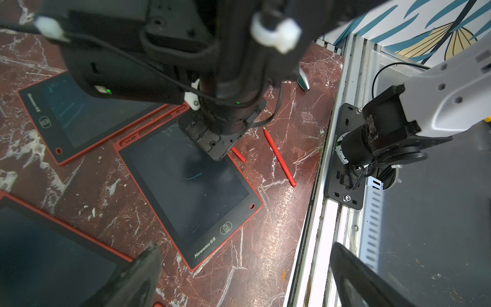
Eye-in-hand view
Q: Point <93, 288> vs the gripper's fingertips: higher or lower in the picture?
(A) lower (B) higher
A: A
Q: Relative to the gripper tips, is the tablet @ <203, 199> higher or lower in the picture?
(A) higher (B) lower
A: A
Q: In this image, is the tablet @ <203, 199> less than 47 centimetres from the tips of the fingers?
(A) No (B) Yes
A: B
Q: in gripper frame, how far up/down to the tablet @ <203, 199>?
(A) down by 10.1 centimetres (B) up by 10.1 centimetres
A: A
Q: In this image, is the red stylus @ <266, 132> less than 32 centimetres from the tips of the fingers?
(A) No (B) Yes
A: B
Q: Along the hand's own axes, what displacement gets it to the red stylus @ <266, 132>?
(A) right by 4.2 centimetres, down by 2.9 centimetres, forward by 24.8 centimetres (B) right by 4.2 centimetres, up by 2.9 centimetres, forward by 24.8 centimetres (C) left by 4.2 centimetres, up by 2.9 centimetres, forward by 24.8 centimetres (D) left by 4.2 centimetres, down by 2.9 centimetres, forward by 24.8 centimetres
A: A
